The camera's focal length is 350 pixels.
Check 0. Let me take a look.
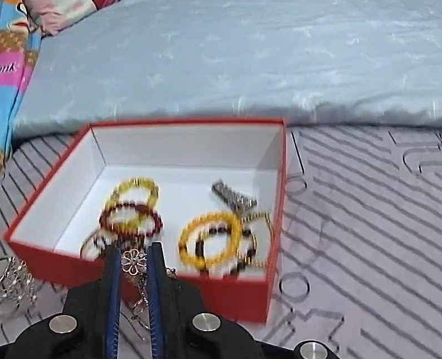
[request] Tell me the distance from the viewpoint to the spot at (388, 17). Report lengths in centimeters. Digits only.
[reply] 62.8
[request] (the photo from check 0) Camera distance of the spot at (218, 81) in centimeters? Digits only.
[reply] 47.6
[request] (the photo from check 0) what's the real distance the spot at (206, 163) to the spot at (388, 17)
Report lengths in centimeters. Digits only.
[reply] 55.9
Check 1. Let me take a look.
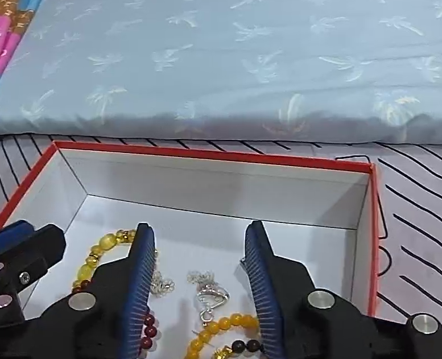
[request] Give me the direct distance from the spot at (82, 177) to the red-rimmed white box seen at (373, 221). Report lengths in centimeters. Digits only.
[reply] 22.1
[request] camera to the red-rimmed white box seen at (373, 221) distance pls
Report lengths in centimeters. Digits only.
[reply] 16.4
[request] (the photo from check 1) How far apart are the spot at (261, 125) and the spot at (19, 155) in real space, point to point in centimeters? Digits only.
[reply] 26.4
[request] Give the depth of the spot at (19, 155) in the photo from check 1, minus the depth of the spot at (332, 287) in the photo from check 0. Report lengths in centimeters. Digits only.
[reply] 7.6
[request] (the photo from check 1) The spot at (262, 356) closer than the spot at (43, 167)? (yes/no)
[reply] yes
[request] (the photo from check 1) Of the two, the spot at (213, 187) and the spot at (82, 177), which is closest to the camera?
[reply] spot at (213, 187)
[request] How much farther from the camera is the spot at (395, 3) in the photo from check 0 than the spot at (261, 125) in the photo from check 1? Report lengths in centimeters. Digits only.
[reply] 41.4
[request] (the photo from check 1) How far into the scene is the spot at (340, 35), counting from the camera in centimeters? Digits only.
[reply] 33.4
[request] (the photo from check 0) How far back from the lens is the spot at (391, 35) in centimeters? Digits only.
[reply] 55.4
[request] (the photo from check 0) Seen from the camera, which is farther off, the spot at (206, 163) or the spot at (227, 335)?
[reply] spot at (206, 163)
